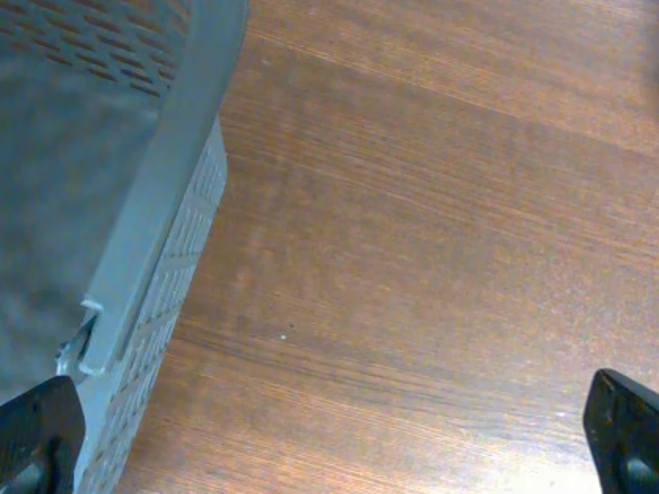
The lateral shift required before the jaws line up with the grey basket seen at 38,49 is 23.5 centimetres left.
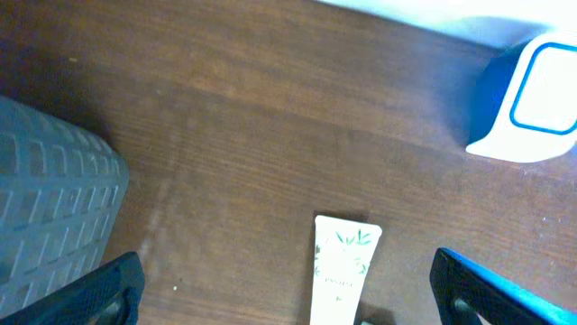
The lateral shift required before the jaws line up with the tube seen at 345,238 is 6.4 centimetres right.
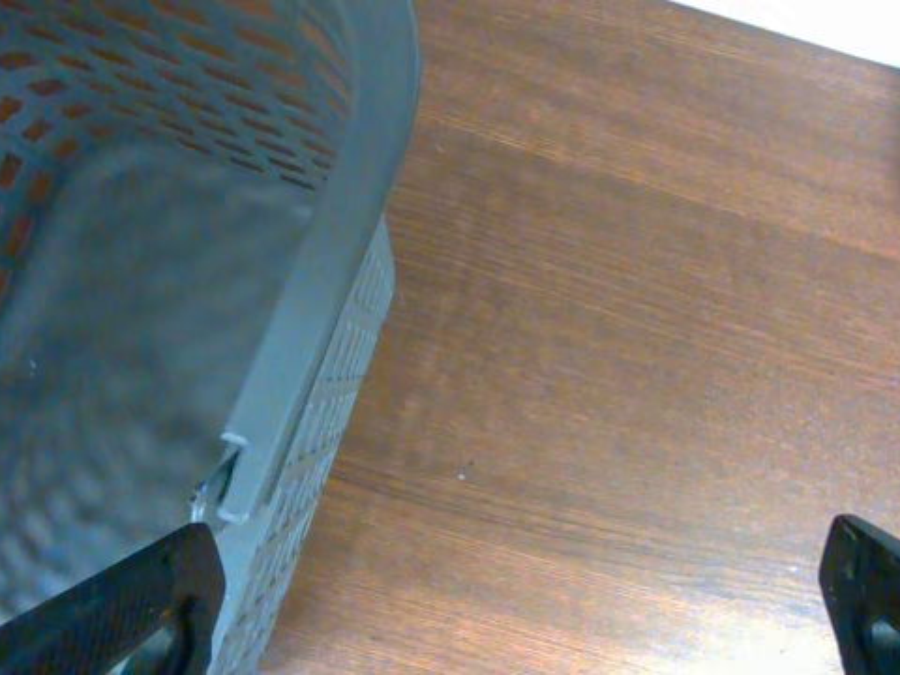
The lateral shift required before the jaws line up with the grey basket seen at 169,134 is 23.5 centimetres left.
